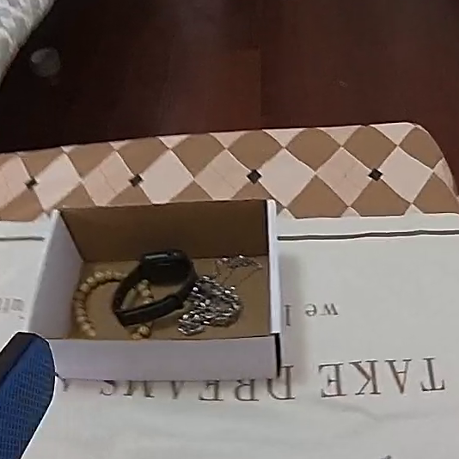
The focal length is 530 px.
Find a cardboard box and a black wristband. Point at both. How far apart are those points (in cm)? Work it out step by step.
Cardboard box: pixel (87, 240), depth: about 44.2 cm
Black wristband: pixel (168, 267), depth: about 43.4 cm
Difference in the image plane: about 7.8 cm
Depth difference = 44.2 - 43.4 = 0.8 cm
Total distance = sqrt(difference in the image plane^2 + depth difference^2) = sqrt(7.8^2 + 0.8^2) = 7.8 cm
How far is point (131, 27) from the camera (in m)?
1.66
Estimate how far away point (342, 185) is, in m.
0.52
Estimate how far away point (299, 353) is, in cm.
40.0
